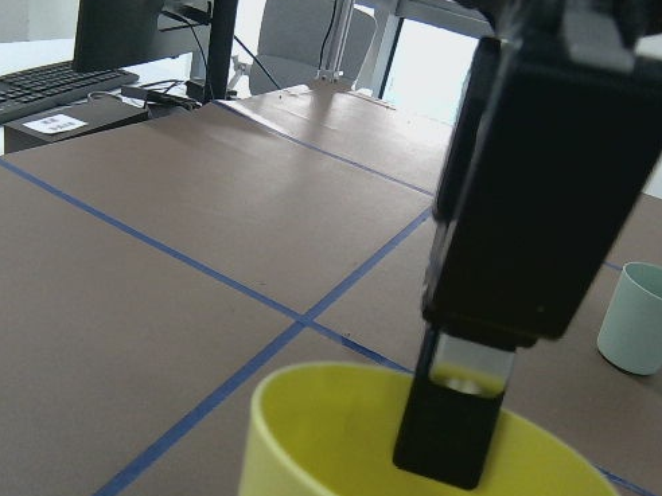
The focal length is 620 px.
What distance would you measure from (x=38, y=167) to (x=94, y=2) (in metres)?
0.305

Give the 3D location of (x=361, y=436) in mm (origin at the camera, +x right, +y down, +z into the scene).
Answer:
(8, 53, 175)

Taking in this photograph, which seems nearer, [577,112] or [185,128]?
[577,112]

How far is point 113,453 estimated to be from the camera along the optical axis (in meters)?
0.366

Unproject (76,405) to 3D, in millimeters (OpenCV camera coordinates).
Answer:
(-164, 101, 392)

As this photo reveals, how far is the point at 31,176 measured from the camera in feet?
2.111

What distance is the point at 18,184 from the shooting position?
0.622m

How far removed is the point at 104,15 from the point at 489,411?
0.884 m

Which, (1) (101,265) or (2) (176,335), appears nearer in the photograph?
(2) (176,335)

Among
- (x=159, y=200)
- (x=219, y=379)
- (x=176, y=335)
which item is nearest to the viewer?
(x=219, y=379)

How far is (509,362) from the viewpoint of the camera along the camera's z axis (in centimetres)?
14.3

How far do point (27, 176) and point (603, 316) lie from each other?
0.625m

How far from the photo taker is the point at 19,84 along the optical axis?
110.5cm

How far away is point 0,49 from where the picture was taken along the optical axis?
4.291 feet

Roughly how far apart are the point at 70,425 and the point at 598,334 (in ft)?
1.655

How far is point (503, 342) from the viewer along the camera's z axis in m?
0.140

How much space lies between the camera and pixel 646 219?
1.002 m

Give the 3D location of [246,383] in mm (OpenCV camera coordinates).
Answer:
(-61, 99, 449)

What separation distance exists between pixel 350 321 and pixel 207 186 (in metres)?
0.275

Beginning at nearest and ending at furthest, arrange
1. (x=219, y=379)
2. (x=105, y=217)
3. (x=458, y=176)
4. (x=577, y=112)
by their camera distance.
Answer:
(x=577, y=112), (x=458, y=176), (x=219, y=379), (x=105, y=217)

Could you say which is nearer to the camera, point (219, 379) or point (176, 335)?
point (219, 379)

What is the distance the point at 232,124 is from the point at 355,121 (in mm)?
254

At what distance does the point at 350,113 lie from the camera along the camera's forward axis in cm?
113.5
